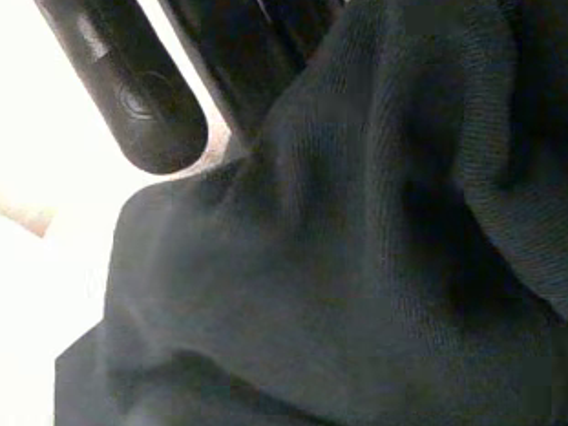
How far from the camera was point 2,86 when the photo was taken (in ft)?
1.901

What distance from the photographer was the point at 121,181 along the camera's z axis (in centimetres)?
54.0

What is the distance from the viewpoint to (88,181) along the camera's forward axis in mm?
611

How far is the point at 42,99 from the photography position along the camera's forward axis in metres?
0.590
